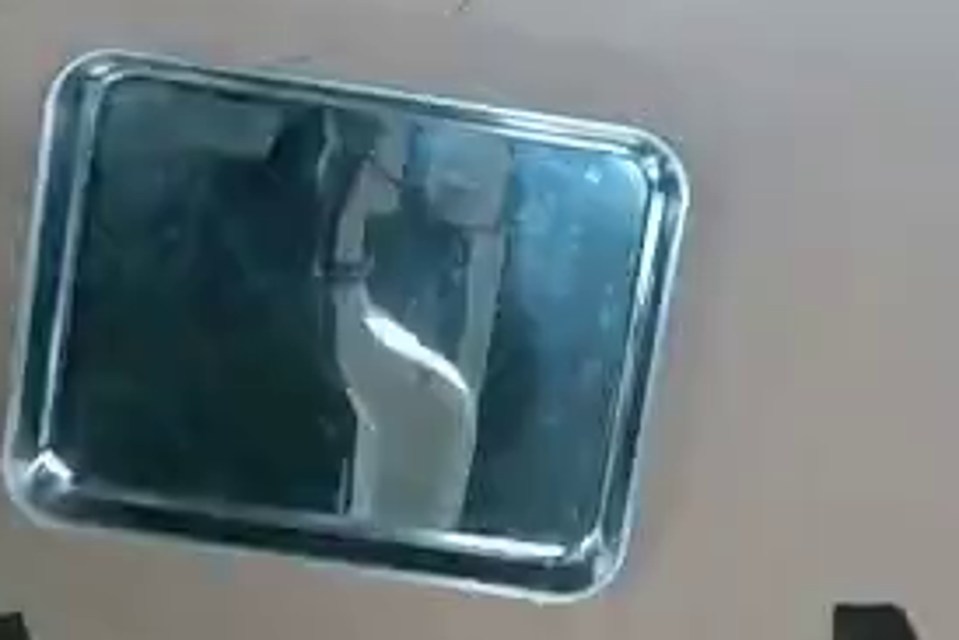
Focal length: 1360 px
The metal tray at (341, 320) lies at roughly 0.57 metres from the camera.
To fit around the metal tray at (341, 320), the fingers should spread 0.27 metres.
